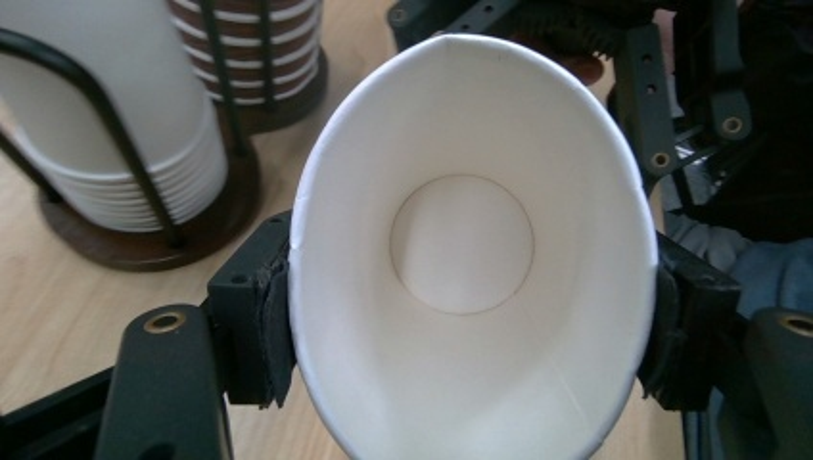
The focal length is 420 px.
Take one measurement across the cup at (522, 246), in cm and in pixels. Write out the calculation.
Physical span: about 6.5 cm
Edges: (290, 246), (654, 246)
Span in pixels = 654 - 290 = 364 px
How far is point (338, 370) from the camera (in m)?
0.08
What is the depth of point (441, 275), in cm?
13.5
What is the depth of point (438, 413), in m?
0.09
